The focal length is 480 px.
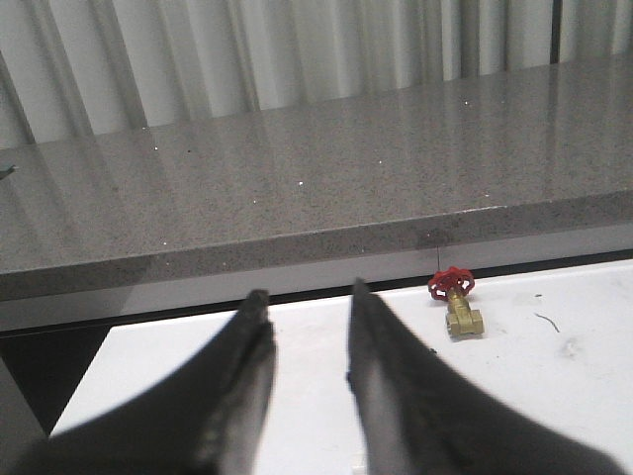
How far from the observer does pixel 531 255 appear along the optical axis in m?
0.585

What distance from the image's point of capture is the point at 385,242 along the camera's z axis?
0.574 meters

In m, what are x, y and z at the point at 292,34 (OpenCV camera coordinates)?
(-0.057, -0.415, 1.114)

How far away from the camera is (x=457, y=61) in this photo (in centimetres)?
112.9

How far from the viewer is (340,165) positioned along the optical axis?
0.747 meters

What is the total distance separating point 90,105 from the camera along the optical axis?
1.141 m

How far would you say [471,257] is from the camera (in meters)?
0.588

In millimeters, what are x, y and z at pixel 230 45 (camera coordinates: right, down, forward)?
(-198, -390, 1116)

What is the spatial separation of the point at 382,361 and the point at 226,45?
1122 millimetres

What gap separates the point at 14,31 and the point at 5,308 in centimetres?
73.9

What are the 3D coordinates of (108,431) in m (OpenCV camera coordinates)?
(-0.027, 0.028, 0.064)

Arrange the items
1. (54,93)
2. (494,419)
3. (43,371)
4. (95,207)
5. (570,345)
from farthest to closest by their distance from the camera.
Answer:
(54,93) → (95,207) → (43,371) → (570,345) → (494,419)

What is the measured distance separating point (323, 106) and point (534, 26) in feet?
1.636

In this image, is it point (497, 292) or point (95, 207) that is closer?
point (497, 292)

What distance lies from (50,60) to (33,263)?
0.712 m

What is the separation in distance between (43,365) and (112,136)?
2.245 feet

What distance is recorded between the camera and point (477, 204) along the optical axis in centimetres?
56.2

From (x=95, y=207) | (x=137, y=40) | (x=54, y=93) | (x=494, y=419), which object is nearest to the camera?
(x=494, y=419)

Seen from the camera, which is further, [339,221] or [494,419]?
[339,221]

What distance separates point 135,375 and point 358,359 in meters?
0.497

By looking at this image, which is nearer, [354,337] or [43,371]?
[354,337]

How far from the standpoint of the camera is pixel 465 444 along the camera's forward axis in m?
0.062

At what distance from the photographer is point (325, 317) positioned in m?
0.575
